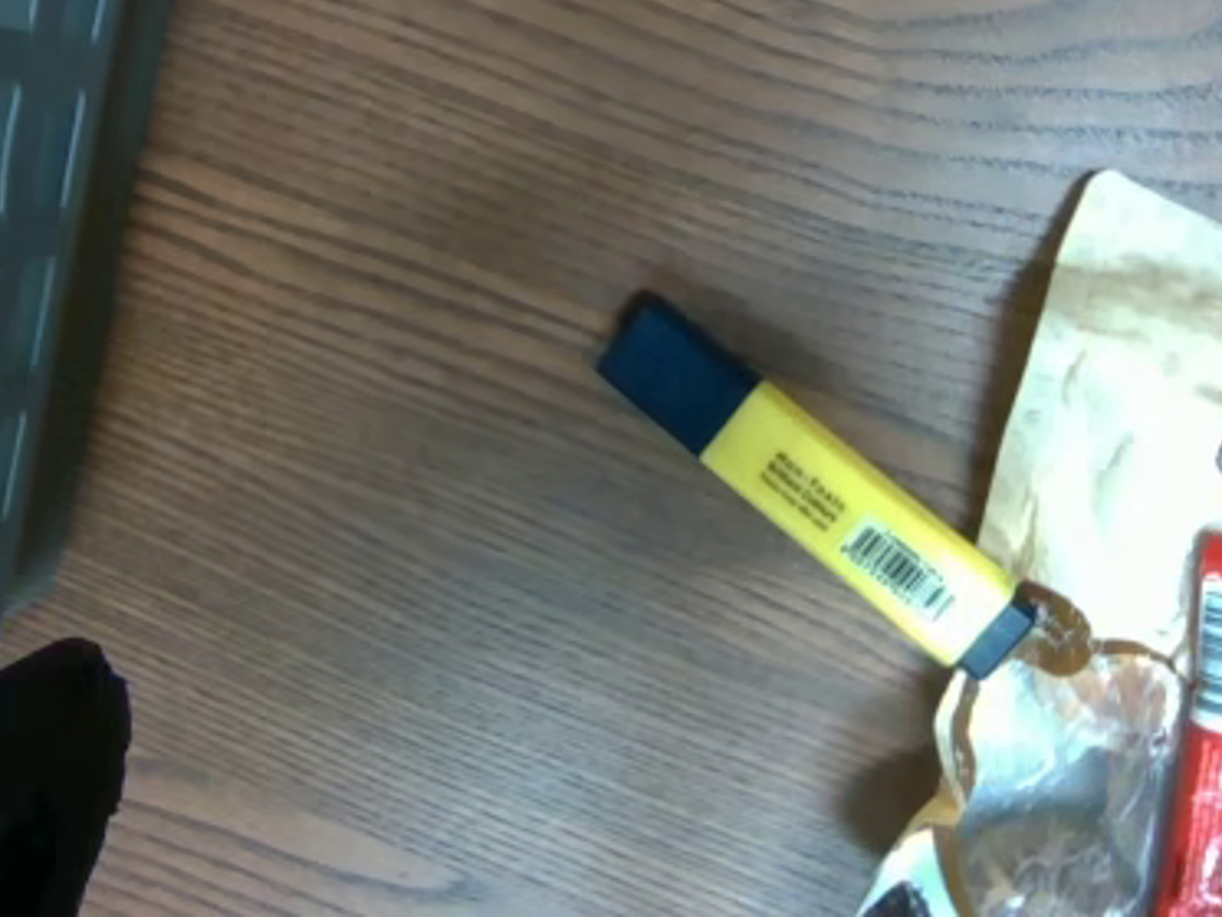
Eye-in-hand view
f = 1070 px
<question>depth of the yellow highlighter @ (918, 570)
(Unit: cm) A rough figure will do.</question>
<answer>approx. 25 centimetres</answer>
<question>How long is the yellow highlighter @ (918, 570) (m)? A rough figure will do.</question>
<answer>approx. 0.12 metres</answer>
